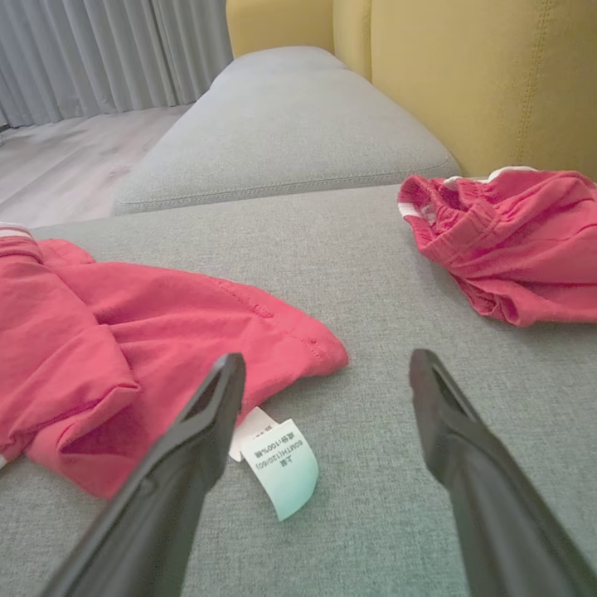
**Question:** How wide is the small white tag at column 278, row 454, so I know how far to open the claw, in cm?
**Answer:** 2.3 cm

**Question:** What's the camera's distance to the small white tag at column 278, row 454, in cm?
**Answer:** 16.3 cm

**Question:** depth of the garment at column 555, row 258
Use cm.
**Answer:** 22.2 cm

